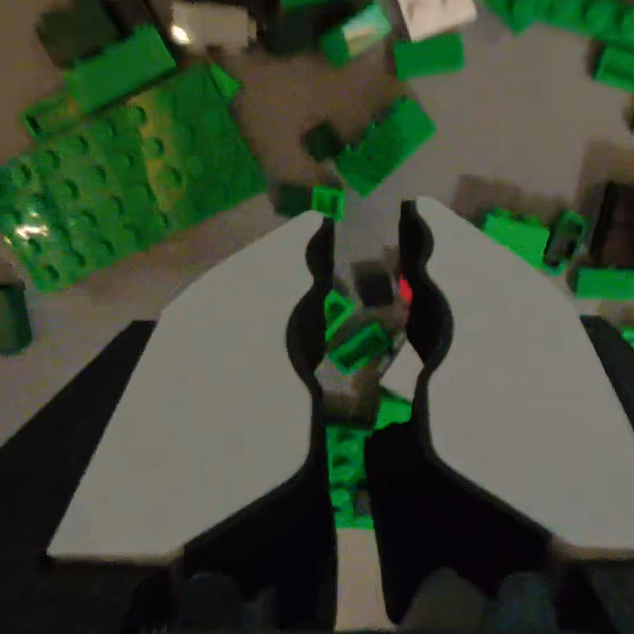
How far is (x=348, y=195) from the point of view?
152mm

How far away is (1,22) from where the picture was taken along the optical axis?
0.14 m

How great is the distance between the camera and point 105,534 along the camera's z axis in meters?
0.07

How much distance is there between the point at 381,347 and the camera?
0.529 ft

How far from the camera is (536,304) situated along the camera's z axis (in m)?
0.10

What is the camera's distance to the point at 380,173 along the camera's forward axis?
0.14m

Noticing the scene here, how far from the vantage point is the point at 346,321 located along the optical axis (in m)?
0.16
